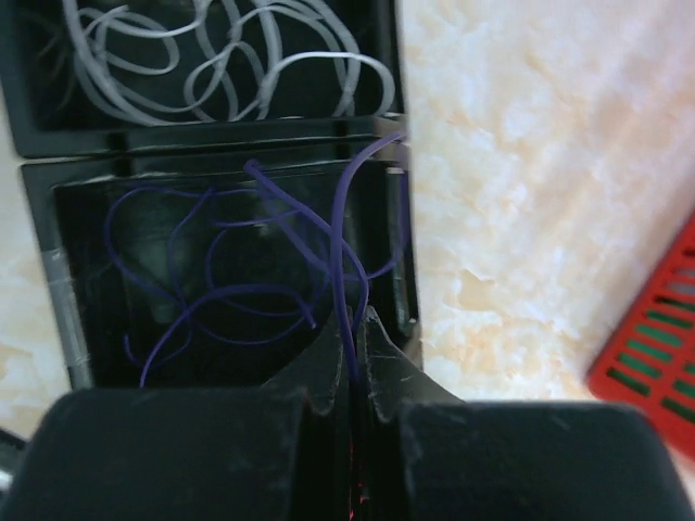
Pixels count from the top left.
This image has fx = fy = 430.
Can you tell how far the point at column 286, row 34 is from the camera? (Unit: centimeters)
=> about 24.3cm
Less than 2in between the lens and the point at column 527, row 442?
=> yes
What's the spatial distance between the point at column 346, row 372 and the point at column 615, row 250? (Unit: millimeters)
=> about 343mm
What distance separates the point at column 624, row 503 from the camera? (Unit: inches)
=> about 1.1in
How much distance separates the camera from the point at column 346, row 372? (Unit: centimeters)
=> about 8.7cm
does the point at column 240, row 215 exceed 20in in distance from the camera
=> no
